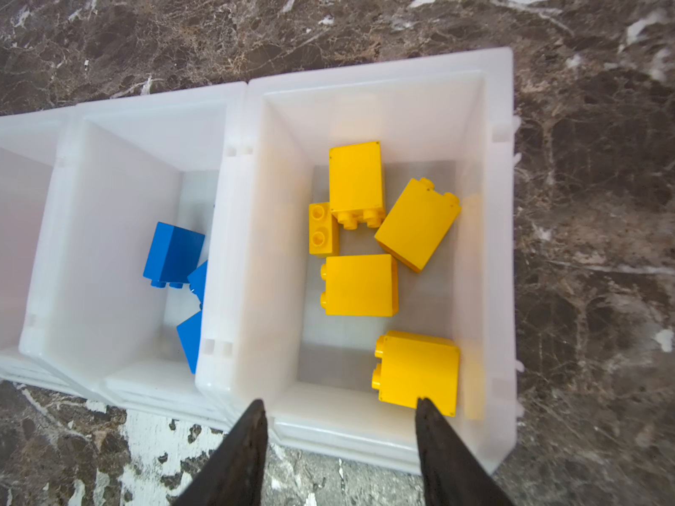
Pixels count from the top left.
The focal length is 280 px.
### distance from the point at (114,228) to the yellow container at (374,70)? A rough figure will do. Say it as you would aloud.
nineteen centimetres

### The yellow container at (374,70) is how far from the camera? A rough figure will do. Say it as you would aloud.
thirteen centimetres

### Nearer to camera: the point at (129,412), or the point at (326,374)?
the point at (326,374)

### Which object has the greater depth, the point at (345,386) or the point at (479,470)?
the point at (345,386)

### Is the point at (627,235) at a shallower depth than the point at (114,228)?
yes

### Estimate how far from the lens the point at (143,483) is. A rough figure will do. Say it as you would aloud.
twenty-two centimetres

